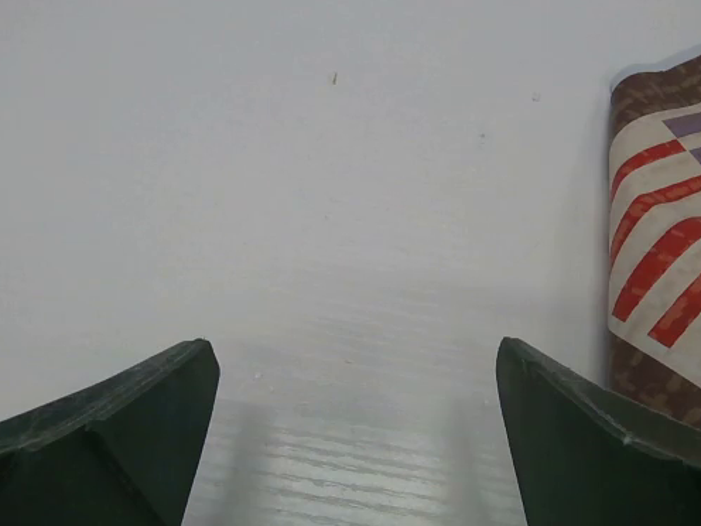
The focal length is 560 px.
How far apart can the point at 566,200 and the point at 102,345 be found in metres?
0.181

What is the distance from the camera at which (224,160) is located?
0.760 ft

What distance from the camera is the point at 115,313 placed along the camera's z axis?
0.198 m

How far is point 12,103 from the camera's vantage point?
0.248m

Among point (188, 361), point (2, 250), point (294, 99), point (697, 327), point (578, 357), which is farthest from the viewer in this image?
point (294, 99)

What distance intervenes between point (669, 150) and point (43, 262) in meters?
0.243

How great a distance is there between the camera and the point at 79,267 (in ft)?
0.680

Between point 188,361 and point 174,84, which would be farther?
point 174,84

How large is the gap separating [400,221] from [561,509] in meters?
0.136

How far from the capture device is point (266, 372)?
0.612 feet

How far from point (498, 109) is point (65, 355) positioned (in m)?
0.197

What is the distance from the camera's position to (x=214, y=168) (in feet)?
0.753

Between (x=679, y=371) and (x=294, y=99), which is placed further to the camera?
(x=294, y=99)

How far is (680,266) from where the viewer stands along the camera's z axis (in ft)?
0.558

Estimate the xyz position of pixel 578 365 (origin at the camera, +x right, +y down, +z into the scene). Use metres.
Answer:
(0.077, 0.035, 0.186)

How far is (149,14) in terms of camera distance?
27.5 centimetres

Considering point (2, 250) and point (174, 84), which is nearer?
point (2, 250)

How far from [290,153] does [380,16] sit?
9.4 centimetres

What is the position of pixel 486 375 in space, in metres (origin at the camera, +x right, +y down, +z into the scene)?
(0.045, 0.038, 0.185)

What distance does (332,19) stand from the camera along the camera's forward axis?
0.897 ft

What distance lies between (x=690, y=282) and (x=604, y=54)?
141 mm

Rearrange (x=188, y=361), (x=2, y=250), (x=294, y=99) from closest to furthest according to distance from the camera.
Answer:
(x=188, y=361) < (x=2, y=250) < (x=294, y=99)

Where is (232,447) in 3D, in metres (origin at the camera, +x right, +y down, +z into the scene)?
(-0.038, 0.058, 0.175)
